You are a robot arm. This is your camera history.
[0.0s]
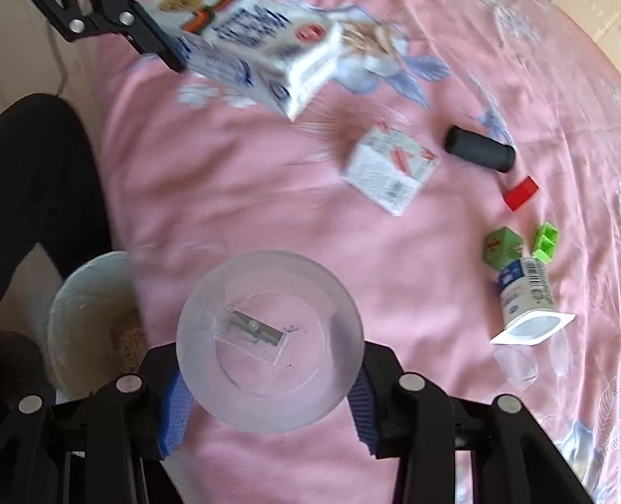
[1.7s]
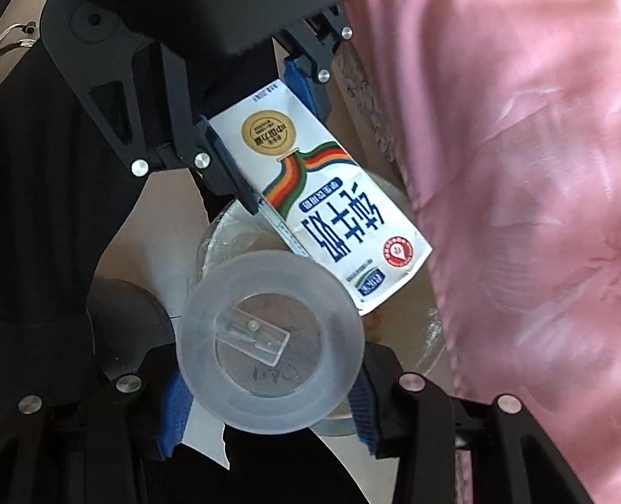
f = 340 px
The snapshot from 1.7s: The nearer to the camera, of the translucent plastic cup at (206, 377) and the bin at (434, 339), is the translucent plastic cup.
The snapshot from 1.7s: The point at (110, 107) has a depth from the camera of 10 cm.
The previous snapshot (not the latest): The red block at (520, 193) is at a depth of 31 cm.
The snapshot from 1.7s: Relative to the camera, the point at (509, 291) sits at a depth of 14 cm.
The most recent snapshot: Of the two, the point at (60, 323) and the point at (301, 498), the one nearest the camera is the point at (60, 323).
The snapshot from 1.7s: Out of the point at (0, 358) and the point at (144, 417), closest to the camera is the point at (144, 417).
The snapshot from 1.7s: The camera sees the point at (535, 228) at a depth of 12 cm.
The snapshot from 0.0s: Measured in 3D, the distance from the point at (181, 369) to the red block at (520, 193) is 36 cm.
